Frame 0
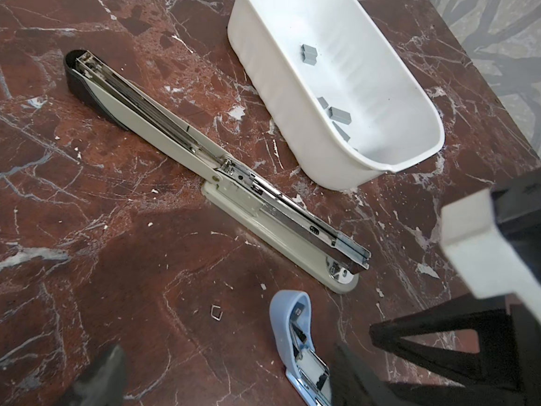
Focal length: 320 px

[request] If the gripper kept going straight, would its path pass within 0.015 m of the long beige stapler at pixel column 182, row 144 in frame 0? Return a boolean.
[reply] False
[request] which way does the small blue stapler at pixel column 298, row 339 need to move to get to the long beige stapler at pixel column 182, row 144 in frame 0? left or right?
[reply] Left.
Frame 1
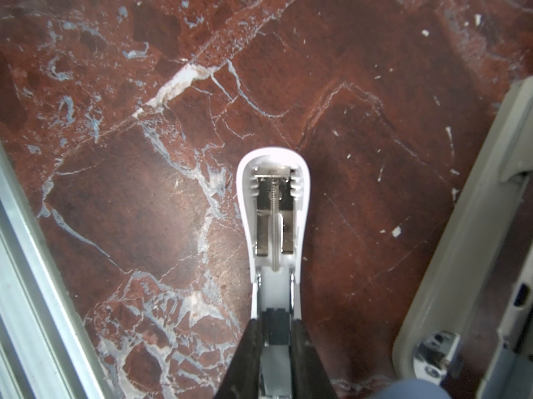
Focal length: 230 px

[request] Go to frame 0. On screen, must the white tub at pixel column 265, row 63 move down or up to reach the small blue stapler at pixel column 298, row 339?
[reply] Down.
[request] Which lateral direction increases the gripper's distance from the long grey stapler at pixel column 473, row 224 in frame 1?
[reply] Left.
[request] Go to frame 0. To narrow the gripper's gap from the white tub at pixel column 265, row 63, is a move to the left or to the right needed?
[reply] Right.
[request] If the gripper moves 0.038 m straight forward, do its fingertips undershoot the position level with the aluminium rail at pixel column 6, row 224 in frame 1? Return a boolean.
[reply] True
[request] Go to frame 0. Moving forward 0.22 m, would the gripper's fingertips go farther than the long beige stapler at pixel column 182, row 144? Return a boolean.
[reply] True
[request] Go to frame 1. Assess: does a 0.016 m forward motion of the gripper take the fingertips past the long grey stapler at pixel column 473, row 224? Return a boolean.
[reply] False
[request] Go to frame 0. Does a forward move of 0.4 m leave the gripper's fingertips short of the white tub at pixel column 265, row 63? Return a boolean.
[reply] False
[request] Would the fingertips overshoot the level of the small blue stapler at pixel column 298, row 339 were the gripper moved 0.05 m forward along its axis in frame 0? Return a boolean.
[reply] False
